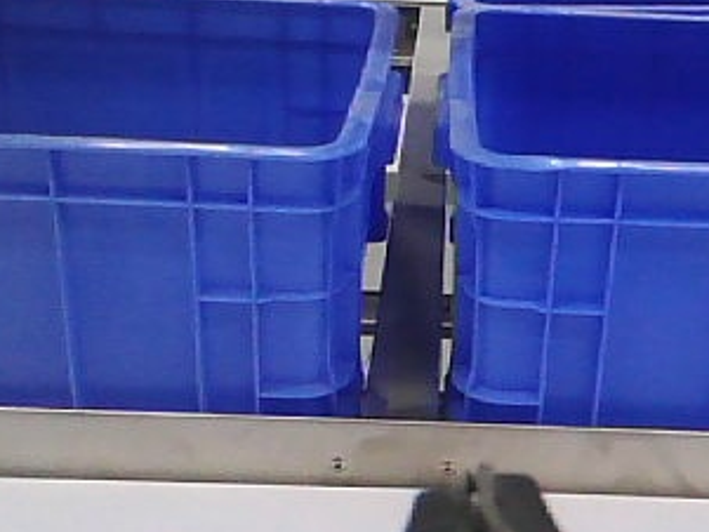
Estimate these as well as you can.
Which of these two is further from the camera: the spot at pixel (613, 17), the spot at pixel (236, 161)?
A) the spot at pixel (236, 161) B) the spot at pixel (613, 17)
B)
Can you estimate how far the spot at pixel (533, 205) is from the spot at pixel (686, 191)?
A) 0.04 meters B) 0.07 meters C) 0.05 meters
B)
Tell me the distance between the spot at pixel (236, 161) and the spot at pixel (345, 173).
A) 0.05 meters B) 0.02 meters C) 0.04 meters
A)
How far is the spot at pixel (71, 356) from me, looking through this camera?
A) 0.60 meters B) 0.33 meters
A)
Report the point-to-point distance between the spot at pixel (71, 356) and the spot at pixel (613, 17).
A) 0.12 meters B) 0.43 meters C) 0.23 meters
B)
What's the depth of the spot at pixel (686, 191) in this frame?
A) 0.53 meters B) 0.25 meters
A)
